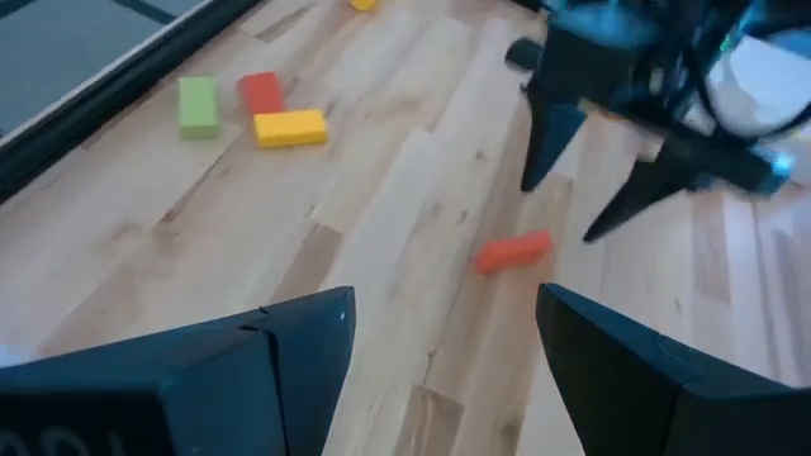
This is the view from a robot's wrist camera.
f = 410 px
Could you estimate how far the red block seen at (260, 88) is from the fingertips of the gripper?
About 34.1 cm
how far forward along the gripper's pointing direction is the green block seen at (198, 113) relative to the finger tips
About 26.7 cm
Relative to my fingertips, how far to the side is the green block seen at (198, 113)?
Left by 19.3 cm
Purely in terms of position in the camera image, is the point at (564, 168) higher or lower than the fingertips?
Higher
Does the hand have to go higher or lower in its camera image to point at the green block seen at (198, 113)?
Up
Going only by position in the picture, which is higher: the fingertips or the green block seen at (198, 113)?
The green block seen at (198, 113)
